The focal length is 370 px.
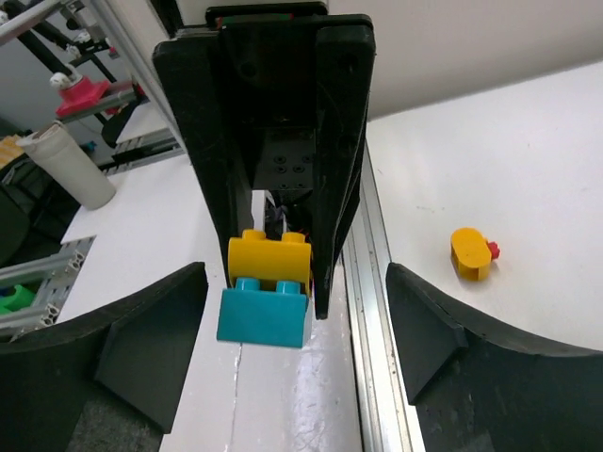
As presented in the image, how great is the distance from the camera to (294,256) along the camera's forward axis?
0.139 m

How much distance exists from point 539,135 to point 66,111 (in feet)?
4.534

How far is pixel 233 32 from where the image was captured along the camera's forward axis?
139 millimetres

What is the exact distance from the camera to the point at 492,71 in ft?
2.392

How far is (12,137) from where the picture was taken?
7.853ft

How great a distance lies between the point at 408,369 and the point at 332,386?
0.333m

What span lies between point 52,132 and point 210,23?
0.732m

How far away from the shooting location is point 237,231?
0.541 feet

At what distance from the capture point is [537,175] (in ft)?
1.751

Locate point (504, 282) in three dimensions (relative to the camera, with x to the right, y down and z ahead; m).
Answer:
(0.236, 0.071, 0.445)

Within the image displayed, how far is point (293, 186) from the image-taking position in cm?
21.6

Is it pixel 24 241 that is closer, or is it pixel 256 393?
pixel 256 393

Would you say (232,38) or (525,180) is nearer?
(232,38)

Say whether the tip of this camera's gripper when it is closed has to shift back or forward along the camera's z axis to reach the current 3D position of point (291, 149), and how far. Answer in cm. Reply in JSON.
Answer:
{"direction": "forward", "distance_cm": 4.1}

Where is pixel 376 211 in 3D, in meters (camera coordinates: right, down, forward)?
(0.105, -0.019, 0.583)

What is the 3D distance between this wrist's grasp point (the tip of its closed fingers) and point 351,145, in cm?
5.6

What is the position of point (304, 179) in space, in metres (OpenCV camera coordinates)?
(-0.003, -0.025, 0.210)

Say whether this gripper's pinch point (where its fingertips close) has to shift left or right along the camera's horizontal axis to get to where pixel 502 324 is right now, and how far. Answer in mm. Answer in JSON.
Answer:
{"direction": "right", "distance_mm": 51}

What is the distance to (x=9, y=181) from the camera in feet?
7.311

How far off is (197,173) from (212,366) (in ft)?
1.311

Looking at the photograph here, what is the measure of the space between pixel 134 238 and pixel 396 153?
522 millimetres

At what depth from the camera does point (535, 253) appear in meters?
0.456

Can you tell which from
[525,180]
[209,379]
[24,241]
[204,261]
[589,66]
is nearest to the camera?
[209,379]

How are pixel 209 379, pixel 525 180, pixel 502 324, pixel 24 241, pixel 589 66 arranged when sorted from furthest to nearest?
pixel 24 241
pixel 589 66
pixel 525 180
pixel 209 379
pixel 502 324

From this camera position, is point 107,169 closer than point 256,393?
No

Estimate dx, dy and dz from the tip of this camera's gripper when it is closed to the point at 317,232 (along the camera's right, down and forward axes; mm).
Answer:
(9, -15, 13)

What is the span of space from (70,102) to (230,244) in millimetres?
1412
